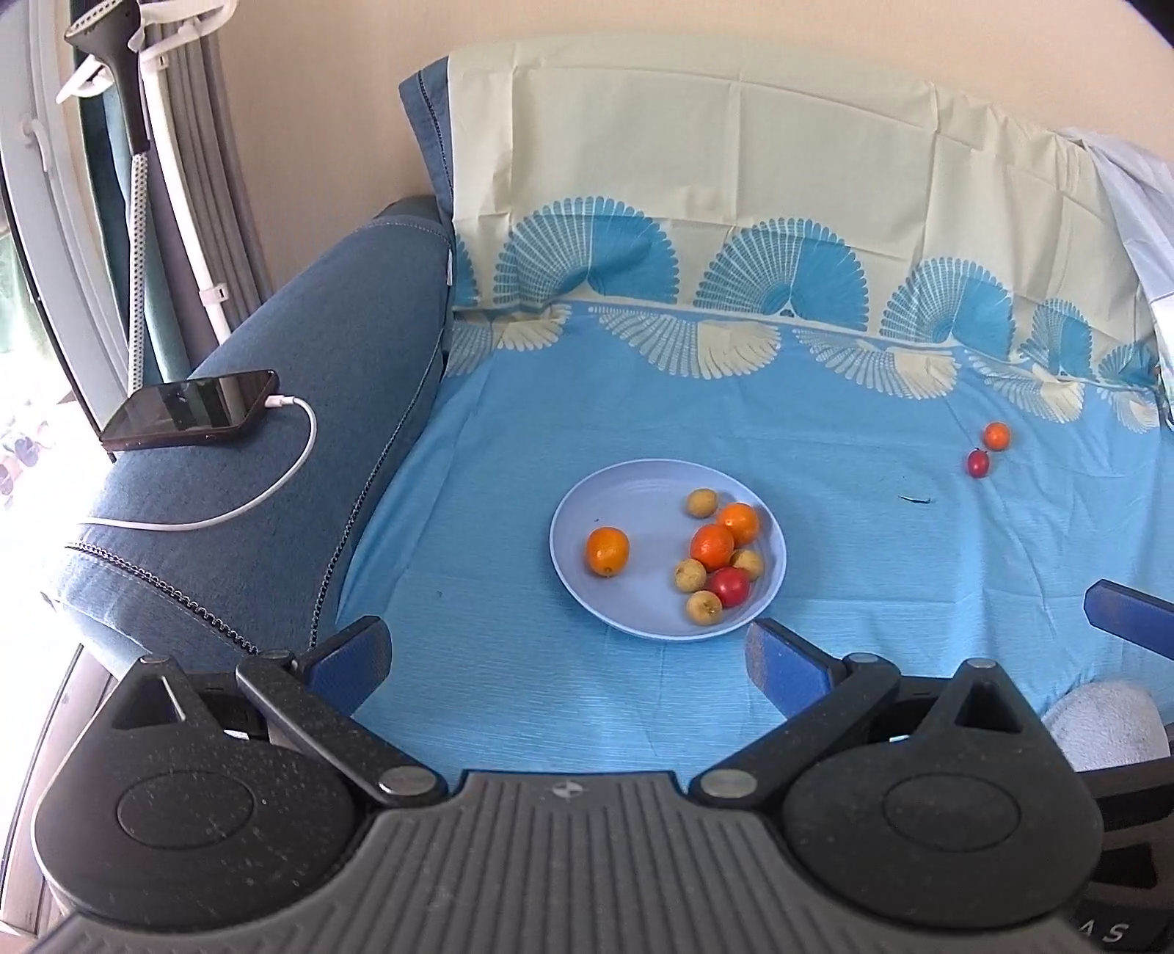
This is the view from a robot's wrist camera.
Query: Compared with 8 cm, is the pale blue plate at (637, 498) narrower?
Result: no
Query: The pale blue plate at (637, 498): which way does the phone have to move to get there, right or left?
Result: right
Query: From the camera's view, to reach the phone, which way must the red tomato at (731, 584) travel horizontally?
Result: left
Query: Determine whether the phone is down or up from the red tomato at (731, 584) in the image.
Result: up
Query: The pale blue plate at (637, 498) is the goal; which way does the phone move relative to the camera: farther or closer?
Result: farther
